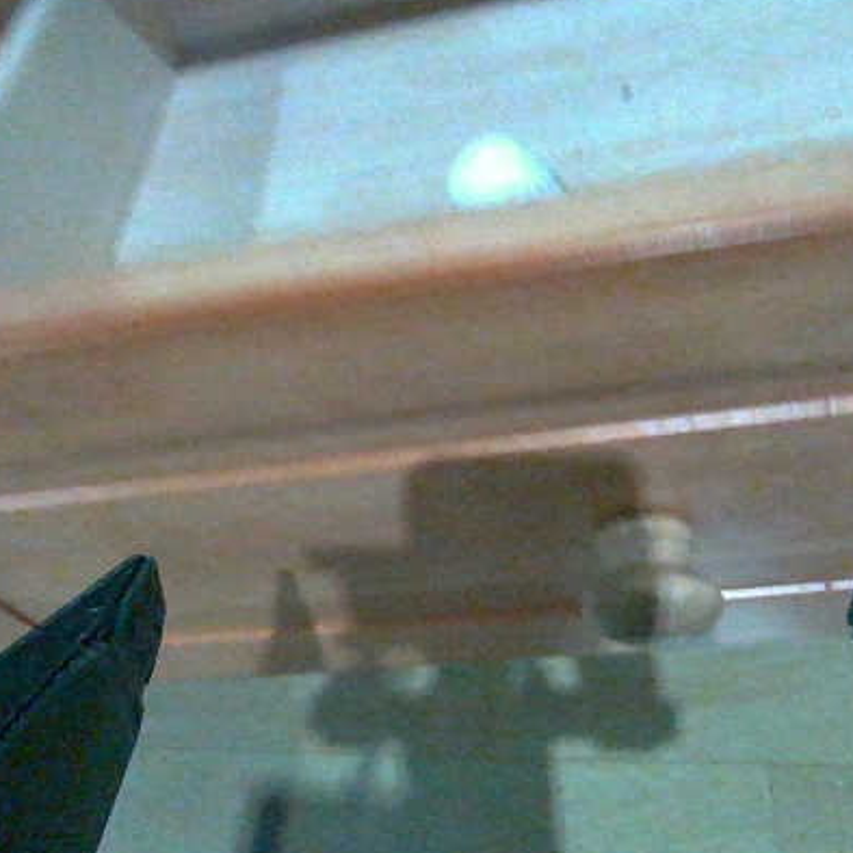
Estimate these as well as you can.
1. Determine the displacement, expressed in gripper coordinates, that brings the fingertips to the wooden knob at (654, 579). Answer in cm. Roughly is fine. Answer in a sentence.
In the tool frame, the offset from the fingertips to the wooden knob at (654, 579) is 3 centimetres right, 3 centimetres down and 4 centimetres forward.
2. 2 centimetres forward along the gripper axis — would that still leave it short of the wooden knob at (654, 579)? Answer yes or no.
Yes
